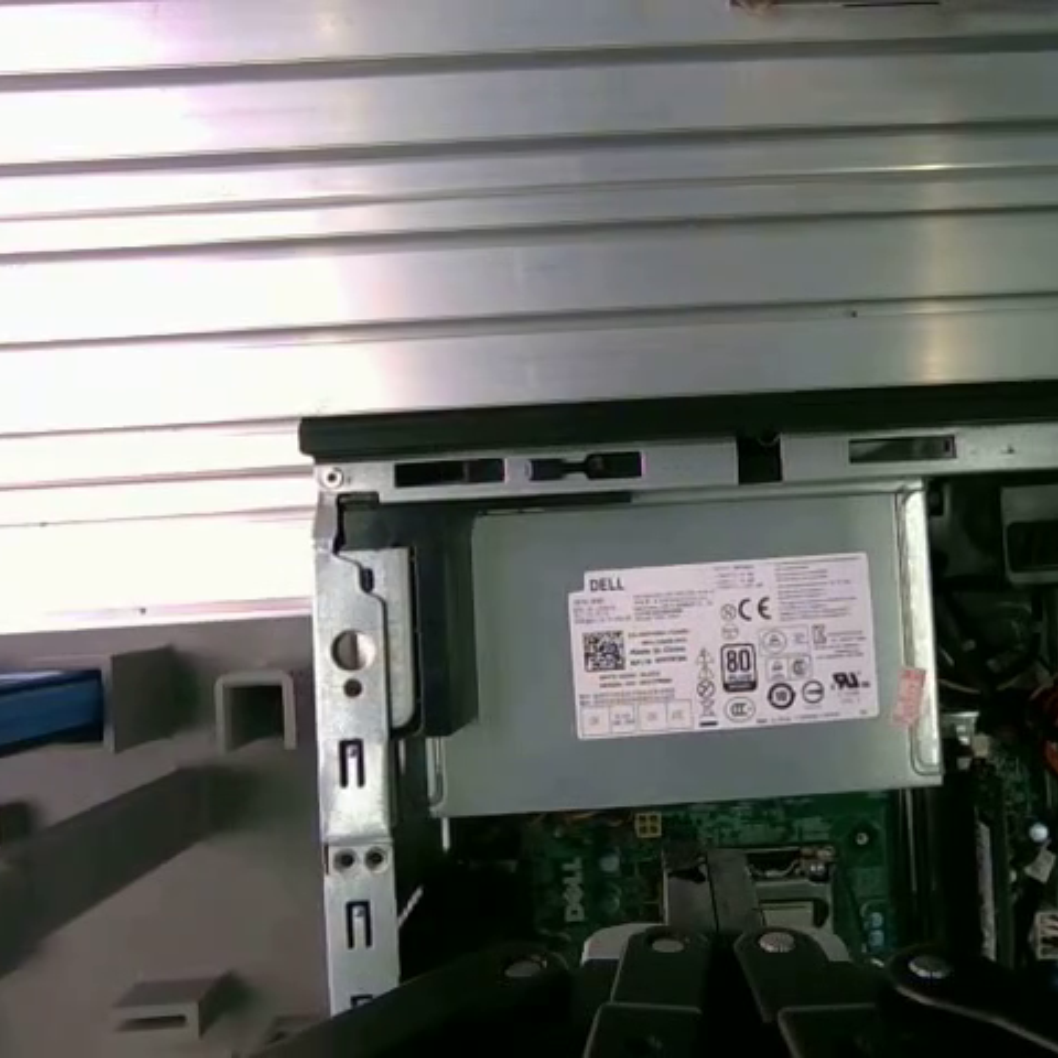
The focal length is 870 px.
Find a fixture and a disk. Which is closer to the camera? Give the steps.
Fixture: at (173, 838), depth ≈ 34.1 cm
Disk: at (16, 710), depth ≈ 28.9 cm
Comparison: 28.9 < 34.1
Closer: disk
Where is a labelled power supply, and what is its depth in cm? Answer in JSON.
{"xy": [699, 664], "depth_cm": 22.2}
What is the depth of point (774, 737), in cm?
22.2
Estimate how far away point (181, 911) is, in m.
0.36
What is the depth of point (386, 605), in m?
0.21
